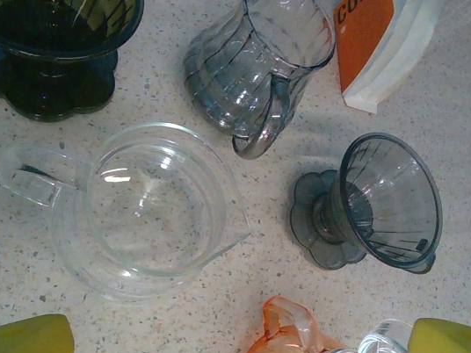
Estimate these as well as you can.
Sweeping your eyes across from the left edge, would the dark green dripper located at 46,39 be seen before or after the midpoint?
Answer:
before
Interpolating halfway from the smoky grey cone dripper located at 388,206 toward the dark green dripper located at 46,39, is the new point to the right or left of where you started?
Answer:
left
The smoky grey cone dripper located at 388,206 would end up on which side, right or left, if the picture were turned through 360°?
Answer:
right
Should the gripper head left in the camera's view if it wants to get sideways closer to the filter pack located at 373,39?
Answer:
no
